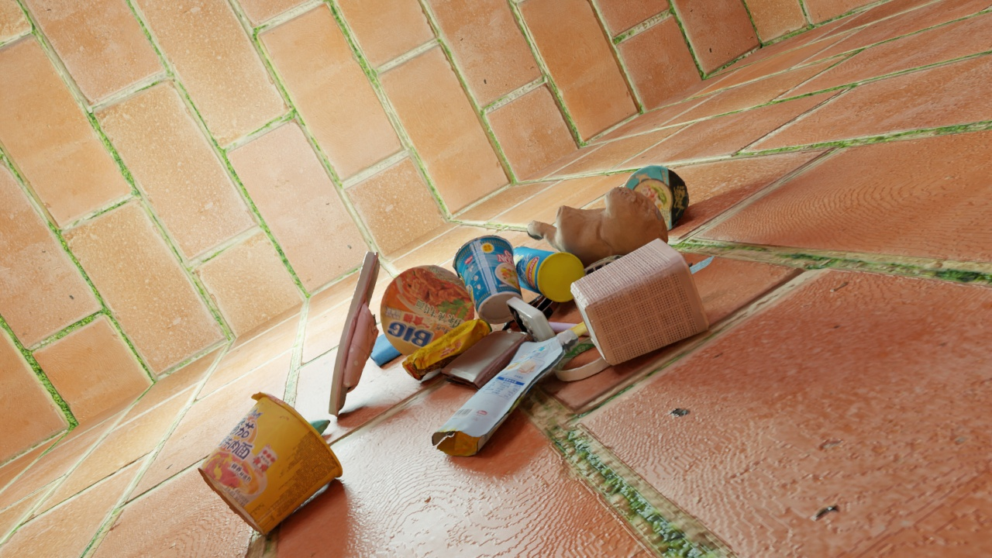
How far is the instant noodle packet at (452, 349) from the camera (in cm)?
104.6
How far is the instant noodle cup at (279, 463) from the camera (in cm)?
82.1
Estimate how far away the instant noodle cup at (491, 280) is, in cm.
106.9
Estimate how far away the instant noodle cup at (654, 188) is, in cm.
120.5
